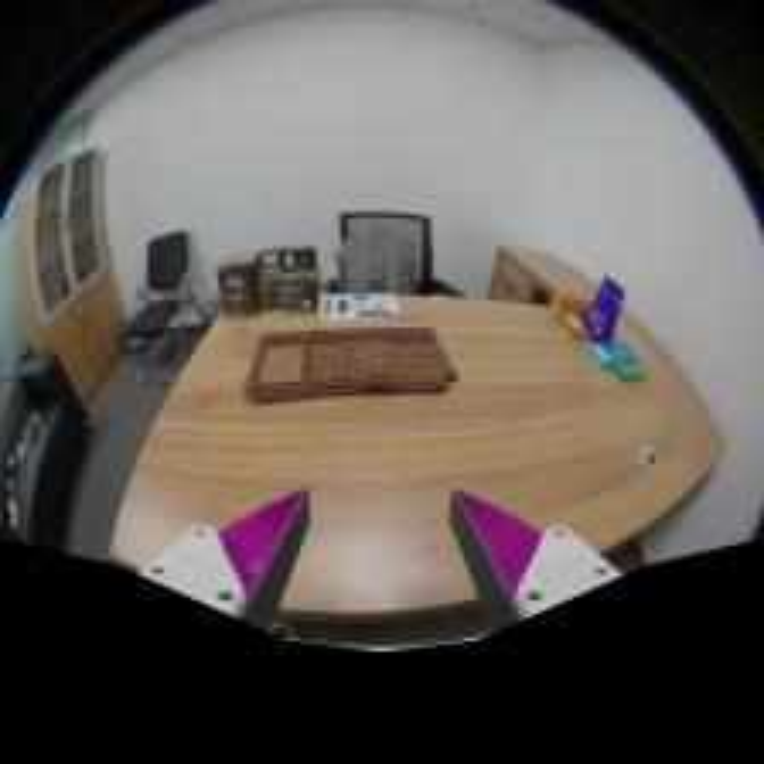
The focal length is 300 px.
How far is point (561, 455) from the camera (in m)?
0.413
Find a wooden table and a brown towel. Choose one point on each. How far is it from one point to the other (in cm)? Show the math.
Wooden table: pixel (410, 445), depth ~ 42.5 cm
Brown towel: pixel (353, 363), depth ~ 53.0 cm
Difference in the image plane ~ 15.6 cm
Depth difference = 53.0 - 42.5 = 10.5 cm
Straight-line distance = sqrt(difference in the image plane**2 + depth difference**2) = sqrt(15.6**2 + 10.5**2) = 18.8 cm
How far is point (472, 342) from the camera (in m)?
0.645
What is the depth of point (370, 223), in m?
1.178
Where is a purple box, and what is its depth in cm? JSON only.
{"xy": [608, 308], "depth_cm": 64.7}
